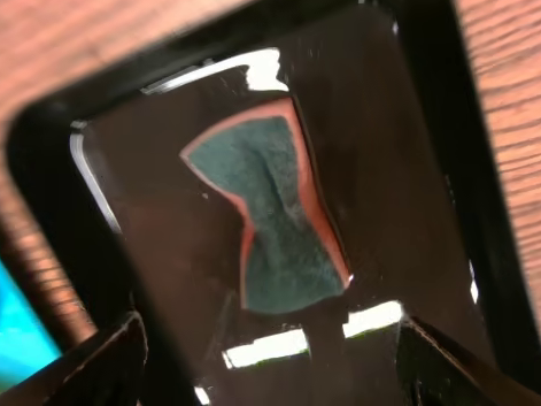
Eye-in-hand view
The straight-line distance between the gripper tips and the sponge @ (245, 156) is 104 millimetres.
